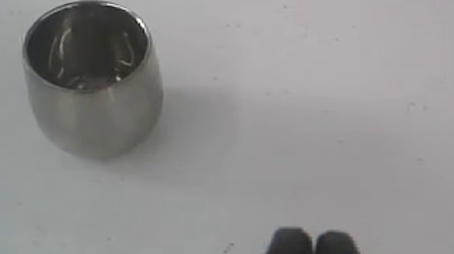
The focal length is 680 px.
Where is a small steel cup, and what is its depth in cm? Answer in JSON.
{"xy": [73, 62], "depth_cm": 40.9}
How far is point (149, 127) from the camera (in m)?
0.414
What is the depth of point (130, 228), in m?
0.394
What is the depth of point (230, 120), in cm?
44.8
